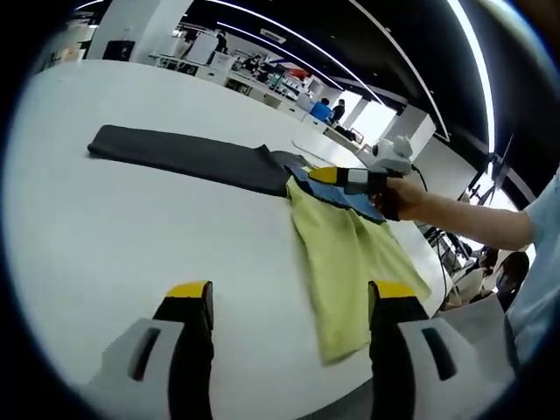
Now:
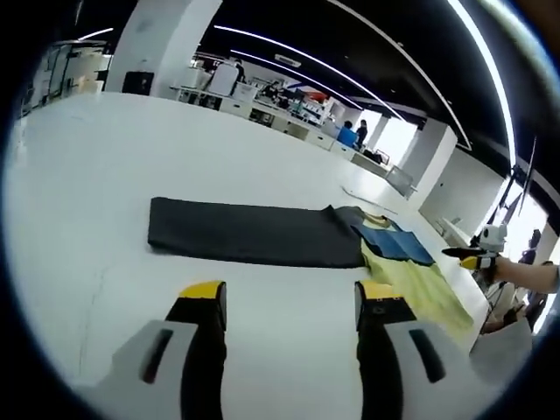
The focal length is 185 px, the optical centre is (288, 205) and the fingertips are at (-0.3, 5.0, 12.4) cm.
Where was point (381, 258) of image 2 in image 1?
[309, 195]
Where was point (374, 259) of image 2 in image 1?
[298, 192]
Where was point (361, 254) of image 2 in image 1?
[285, 185]
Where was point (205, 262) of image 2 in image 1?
[131, 166]
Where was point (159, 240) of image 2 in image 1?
[97, 147]
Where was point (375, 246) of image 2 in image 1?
[305, 182]
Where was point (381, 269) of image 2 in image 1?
[301, 199]
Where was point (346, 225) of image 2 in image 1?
[278, 164]
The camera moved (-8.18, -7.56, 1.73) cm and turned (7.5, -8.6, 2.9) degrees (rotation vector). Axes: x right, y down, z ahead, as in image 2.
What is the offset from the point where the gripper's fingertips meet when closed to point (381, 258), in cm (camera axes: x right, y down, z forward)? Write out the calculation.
In image 1: (309, 195)
Lens distortion: too large to triangulate
Estimated depth: about 30.7 cm
Right of the camera: about 17.4 cm
Down from the camera: about 10.1 cm
From the fingertips = (right, down, depth) - fingertips = (17.4, 10.1, 30.7) - (-0.3, 5.0, 12.4) = (17.7, 5.1, 18.3) cm
Between the fingers? no
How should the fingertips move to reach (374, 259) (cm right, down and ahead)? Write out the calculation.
In image 1: (298, 192)
Lens distortion: too large to triangulate
Estimated depth: about 29.5 cm
Right of the camera: about 15.4 cm
Down from the camera: about 9.7 cm
From the fingertips = (right, down, depth) - fingertips = (15.4, 9.7, 29.5) - (-0.3, 5.0, 12.4) = (15.7, 4.7, 17.1) cm
Between the fingers? no
